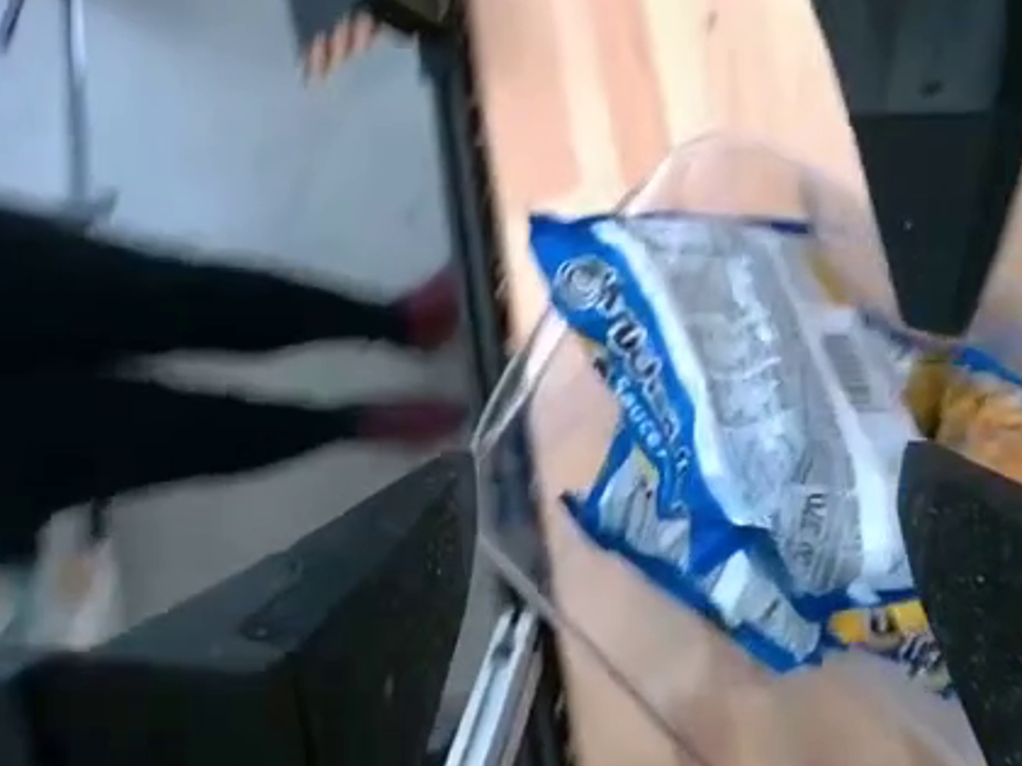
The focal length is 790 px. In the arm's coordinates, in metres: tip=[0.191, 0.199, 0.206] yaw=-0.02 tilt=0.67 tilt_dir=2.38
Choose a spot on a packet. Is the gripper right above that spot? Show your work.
Packet: at (753, 373)
Going straight down, the gripper lands at: (847, 454)
Gap right in the picture: about -0.018 m
Gap up in the picture: about 0.019 m
Picture right, in the arm's axes = (cos(yaw), sin(yaw)) = (cos(-0.02), sin(-0.02)) = (1.000, -0.020)
Picture up, in the arm's axes = (-sin(yaw), cos(yaw)) = (0.020, 1.000)
Move = gap right * picture right + gap up * picture up = -0.018 * (1.000, -0.020) + 0.019 * (0.020, 1.000) = (-0.018, 0.019) m
Target = tip + move = (0.191, 0.199) + (-0.018, 0.019) = (0.173, 0.218) m
Length of the move = sqrt((-0.018)^2 + 0.019^2) = 0.026 m
Lined up (within 0.02 m)? 0.026 >= 0.02, so no
